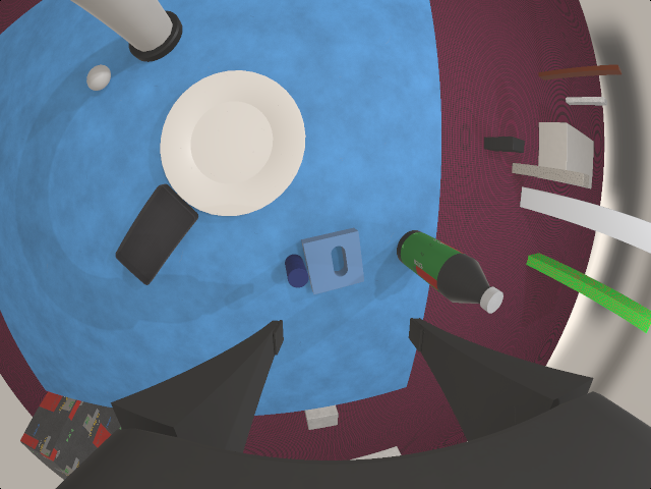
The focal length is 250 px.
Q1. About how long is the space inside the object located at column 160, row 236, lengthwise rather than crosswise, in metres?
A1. 0.150

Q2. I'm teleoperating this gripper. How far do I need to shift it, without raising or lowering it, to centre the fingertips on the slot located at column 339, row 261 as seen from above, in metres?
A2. 0.085

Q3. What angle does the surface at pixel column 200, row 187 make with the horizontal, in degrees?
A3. 13

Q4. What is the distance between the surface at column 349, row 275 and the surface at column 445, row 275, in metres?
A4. 0.156

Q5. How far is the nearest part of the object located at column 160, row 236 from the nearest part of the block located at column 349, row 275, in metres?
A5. 0.164

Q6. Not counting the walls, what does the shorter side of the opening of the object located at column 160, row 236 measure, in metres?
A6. 0.075

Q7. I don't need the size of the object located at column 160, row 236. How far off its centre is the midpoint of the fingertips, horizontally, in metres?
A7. 0.231

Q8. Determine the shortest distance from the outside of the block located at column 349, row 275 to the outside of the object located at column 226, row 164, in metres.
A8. 0.076

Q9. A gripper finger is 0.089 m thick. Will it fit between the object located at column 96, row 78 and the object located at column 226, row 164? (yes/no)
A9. yes

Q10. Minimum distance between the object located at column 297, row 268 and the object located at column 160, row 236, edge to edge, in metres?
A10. 0.152

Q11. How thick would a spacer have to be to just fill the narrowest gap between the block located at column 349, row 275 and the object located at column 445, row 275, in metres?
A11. 0.074

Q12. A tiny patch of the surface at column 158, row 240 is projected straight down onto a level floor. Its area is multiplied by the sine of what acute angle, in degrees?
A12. 90

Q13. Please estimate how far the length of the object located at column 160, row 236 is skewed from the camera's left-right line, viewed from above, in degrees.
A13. 43

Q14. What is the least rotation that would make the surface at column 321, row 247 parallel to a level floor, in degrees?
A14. 0

